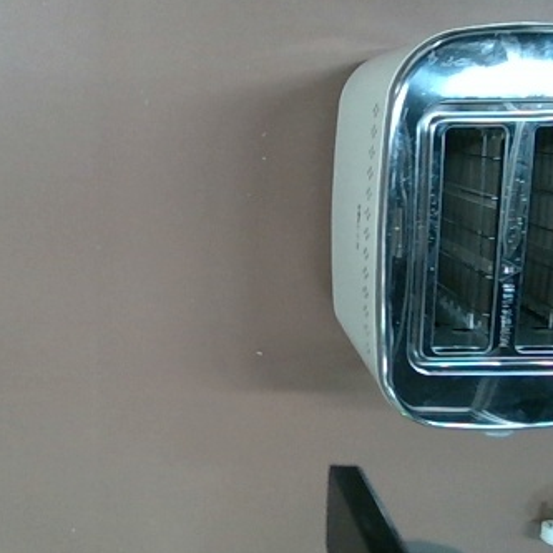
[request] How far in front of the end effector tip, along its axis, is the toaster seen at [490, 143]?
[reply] That'd be 0.234 metres.
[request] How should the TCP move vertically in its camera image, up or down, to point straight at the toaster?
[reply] Camera frame says up.
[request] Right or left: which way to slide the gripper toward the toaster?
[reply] Looks like right.
